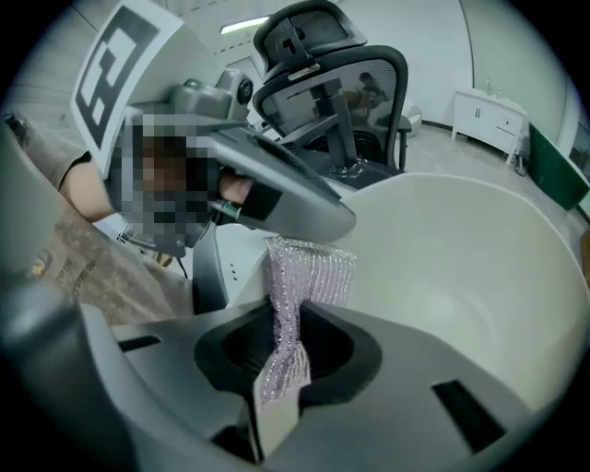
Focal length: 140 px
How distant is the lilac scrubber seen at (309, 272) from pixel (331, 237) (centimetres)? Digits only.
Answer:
3.2
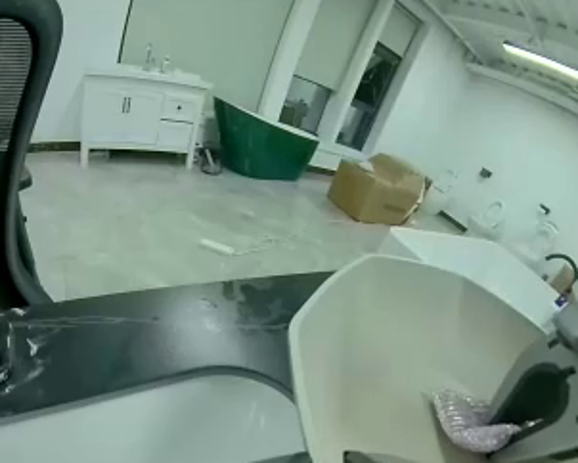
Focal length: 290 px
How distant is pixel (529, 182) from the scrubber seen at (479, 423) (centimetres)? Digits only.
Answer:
469.9
